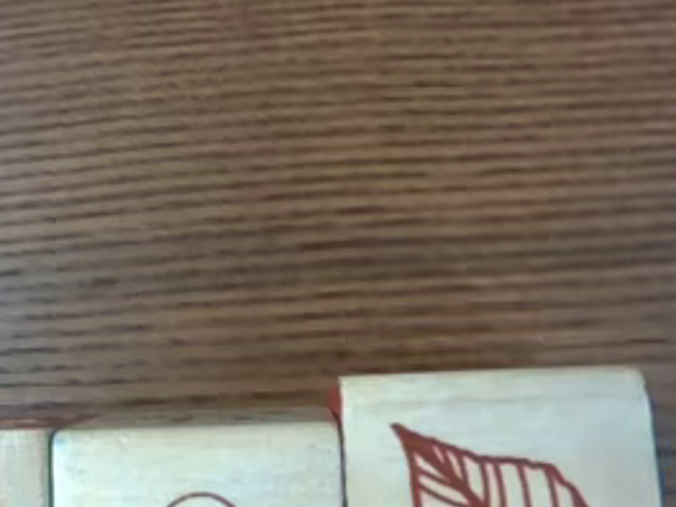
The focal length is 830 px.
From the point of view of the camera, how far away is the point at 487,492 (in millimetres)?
82

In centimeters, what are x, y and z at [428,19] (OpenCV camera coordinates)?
(1.3, -3.4, 12.5)

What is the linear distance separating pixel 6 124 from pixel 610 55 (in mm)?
88

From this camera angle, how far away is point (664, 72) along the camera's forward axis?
4.95 inches

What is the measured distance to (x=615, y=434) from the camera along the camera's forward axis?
8.4 centimetres

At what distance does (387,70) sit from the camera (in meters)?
0.123

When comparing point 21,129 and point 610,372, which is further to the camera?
point 21,129

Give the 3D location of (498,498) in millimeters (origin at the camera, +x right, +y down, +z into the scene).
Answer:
(15, 23, 82)

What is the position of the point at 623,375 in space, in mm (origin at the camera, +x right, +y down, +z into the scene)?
(27, 12, 86)

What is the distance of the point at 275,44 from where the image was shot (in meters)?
0.122

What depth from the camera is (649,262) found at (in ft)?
0.400

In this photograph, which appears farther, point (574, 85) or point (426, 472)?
point (574, 85)

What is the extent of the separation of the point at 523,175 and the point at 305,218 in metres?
0.031

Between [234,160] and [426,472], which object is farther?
[234,160]

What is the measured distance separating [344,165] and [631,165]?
40mm

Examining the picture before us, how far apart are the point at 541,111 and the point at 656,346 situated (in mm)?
36

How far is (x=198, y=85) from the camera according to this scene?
0.121 meters

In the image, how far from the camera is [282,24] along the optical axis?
0.123 metres

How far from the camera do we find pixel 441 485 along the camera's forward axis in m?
0.082

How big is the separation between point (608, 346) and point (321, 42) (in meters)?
0.059

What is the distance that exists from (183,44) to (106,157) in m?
0.020
